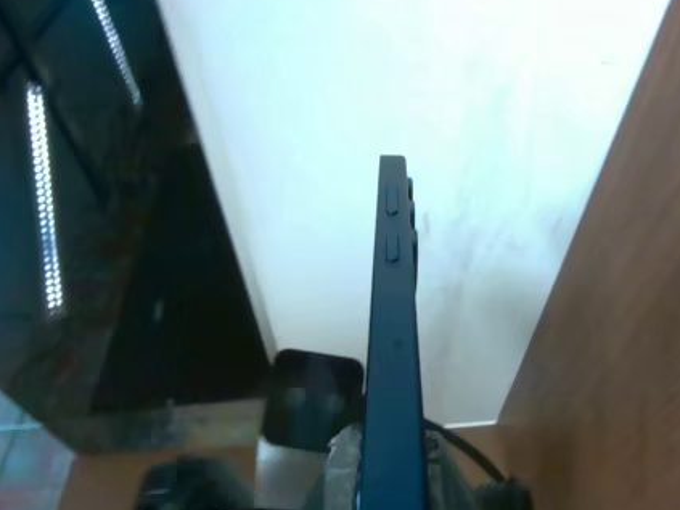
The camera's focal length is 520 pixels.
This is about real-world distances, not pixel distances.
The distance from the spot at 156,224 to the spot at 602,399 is 499 millimetres.
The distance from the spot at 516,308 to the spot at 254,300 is 338 millimetres.
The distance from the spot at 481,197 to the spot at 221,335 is 404 millimetres.
